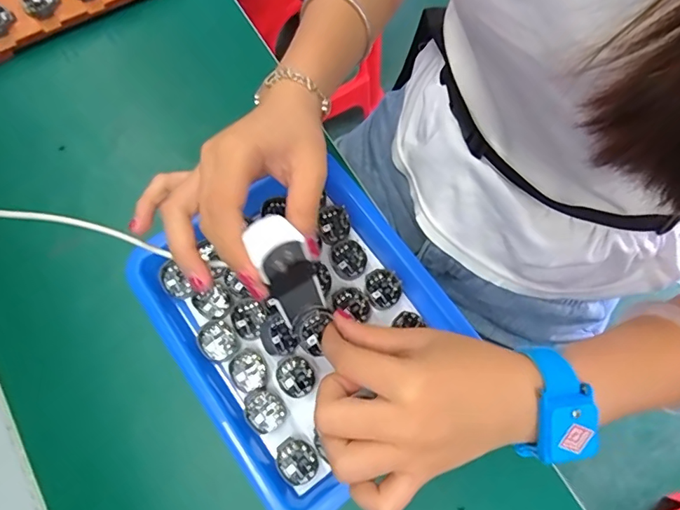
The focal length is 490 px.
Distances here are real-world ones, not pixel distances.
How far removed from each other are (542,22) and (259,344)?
255 mm

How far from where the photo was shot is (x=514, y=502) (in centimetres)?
32.3

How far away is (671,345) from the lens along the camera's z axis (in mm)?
275

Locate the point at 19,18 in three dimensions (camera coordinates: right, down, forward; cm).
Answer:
(-27.9, -20.6, 42.2)

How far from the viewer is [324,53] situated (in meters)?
0.33

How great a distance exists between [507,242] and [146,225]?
269 millimetres

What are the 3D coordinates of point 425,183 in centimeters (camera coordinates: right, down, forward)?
(7.3, -6.1, 41.4)

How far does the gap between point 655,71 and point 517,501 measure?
273mm

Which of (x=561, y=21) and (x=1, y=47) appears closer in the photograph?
(x=561, y=21)

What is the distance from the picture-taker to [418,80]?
46.0 cm

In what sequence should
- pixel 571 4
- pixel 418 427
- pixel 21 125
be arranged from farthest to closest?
1. pixel 21 125
2. pixel 418 427
3. pixel 571 4

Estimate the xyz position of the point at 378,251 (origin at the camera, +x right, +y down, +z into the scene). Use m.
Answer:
(0.029, -0.002, 0.369)

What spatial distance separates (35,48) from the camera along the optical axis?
0.42 metres

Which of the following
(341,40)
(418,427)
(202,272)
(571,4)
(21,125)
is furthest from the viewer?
(21,125)

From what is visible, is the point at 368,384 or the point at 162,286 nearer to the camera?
the point at 368,384

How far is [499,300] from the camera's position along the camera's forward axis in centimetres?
44.0

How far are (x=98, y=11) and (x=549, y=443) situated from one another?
48.4 cm

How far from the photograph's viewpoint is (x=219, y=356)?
334 millimetres

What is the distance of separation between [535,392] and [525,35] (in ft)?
0.58

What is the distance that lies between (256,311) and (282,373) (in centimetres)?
4.7

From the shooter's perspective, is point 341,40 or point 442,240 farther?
point 442,240

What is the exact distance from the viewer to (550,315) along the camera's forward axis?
442mm

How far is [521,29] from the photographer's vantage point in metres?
0.23
